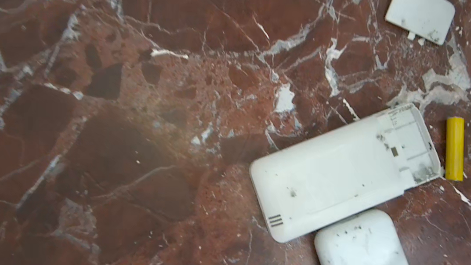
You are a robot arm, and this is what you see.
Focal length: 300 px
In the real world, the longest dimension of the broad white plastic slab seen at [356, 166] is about 13 cm.
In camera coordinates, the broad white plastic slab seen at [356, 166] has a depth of 20 cm.
